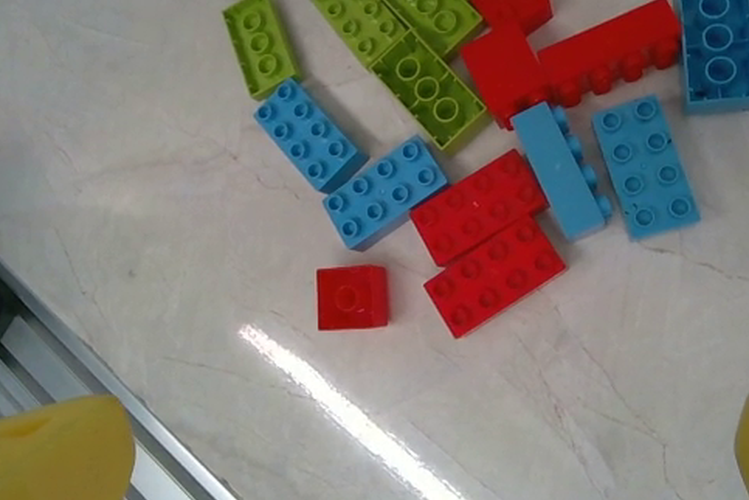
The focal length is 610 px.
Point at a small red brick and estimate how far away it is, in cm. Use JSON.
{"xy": [354, 295], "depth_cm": 31.3}
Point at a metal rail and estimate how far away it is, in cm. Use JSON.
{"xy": [166, 488], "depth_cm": 34.6}
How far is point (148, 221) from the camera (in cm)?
38.0
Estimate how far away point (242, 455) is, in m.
0.336
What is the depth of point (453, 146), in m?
0.316
